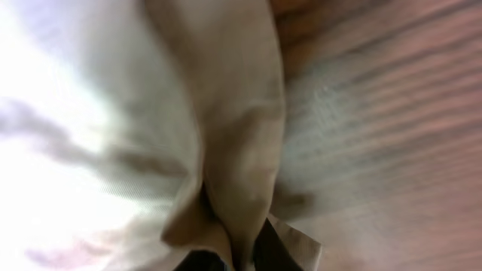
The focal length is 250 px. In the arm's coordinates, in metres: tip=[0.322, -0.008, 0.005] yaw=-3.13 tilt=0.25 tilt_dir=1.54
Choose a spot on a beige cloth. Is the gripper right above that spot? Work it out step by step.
Beige cloth: pixel (153, 108)
Going straight down, the gripper lands at: (238, 197)
Offset right in the image: about -0.027 m
Offset up in the image: about 0.044 m
Image right, in the arm's axes = (cos(yaw), sin(yaw)) = (cos(-3.13), sin(-3.13)) = (-1.000, -0.012)
Image up, in the arm's axes = (-sin(yaw), cos(yaw)) = (0.012, -1.000)
Move = offset right * image right + offset up * image up = -0.027 * (-1.000, -0.012) + 0.044 * (0.012, -1.000) = (0.028, -0.044) m
New position = tip + move = (0.322, -0.008) + (0.028, -0.044) = (0.350, -0.052) m
Distance to move = sqrt(0.028^2 + (-0.044)^2) = 0.052 m
Lined up (within 0.02 m)? 0.052 >= 0.02, so no
